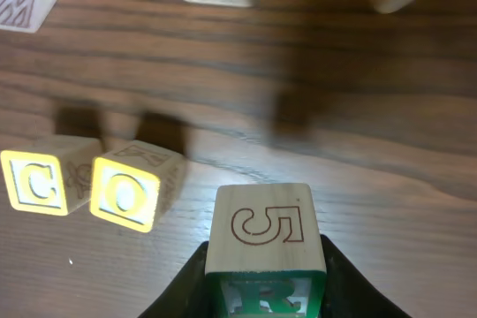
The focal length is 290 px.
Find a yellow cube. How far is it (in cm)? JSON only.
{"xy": [138, 176], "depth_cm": 12.1}
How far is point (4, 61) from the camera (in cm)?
14.6
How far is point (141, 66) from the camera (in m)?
0.14
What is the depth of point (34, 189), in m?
0.13
